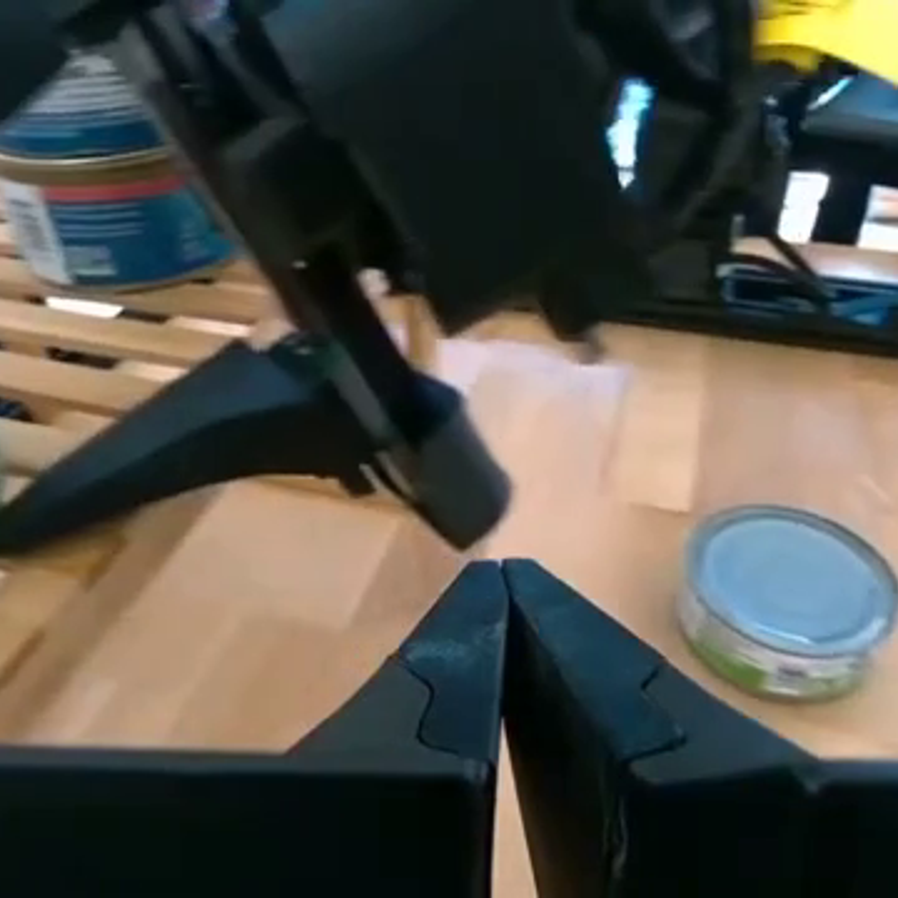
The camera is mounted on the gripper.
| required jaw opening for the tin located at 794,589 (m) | 0.080 |
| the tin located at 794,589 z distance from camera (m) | 0.327 |
